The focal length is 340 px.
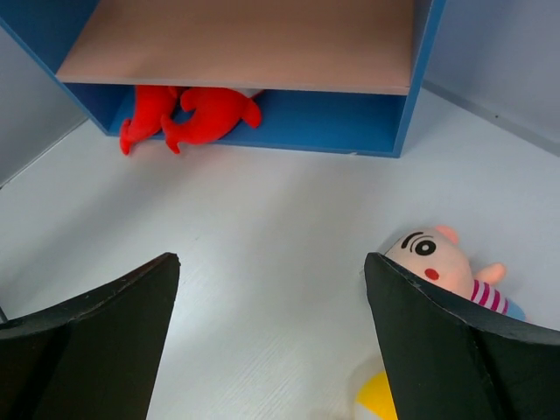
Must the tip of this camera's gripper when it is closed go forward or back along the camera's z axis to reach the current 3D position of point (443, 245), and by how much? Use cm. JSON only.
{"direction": "forward", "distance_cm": 21.6}

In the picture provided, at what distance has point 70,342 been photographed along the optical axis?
0.230ft

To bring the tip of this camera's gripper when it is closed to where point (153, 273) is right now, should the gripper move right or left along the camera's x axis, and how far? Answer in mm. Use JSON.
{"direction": "left", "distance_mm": 40}

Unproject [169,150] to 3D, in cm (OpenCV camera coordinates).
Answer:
(-18.8, -10.7, 58.2)

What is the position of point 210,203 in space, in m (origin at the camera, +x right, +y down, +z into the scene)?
(-0.106, -0.014, 0.525)

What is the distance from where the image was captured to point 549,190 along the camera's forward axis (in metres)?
0.46

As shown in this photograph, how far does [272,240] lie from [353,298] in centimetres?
13.5

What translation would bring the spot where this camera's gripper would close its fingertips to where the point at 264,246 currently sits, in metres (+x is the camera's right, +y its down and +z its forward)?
(-0.018, 0.027, 0.334)

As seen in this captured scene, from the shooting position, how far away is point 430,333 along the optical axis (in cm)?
8.8

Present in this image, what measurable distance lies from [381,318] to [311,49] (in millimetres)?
396

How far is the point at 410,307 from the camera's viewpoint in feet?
0.33

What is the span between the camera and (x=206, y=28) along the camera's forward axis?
483 mm

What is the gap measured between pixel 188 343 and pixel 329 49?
1.368 feet

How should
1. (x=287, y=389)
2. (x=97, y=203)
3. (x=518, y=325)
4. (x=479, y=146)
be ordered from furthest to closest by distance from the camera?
(x=97, y=203), (x=479, y=146), (x=287, y=389), (x=518, y=325)

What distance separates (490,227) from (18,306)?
675 mm

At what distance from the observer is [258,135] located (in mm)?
553

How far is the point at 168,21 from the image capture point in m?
0.50

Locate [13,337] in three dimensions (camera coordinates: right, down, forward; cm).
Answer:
(-4.7, 2.2, 6.0)

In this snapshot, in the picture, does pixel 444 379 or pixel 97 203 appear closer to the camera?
pixel 444 379

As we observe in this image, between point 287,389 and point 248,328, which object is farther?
point 248,328

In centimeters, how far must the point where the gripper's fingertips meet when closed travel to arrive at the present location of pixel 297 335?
30.8

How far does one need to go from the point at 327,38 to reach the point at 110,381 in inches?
17.96

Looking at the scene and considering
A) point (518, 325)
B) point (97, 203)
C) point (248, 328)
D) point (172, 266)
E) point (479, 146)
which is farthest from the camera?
point (97, 203)

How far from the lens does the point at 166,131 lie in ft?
1.73

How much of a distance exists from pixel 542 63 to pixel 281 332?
47.8 centimetres

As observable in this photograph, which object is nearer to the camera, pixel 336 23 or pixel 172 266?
pixel 172 266

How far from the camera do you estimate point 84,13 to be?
20.72 inches
